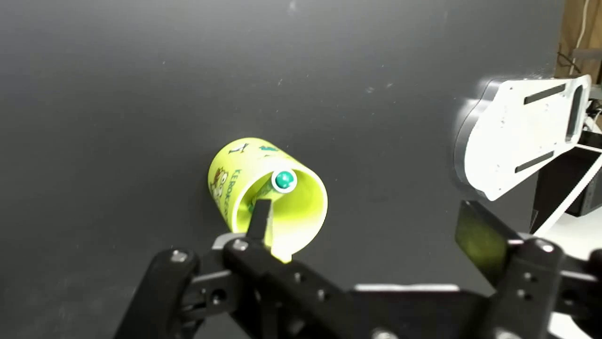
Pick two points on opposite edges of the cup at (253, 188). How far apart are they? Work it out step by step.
Real size: about 12.1 cm
Edges: (212, 161), (318, 231)
Apparent size = sqrt((318 - 212)^2 + (231 - 161)^2) = 127 px
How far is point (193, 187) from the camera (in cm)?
34.4
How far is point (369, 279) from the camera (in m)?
0.514
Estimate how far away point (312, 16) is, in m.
0.340
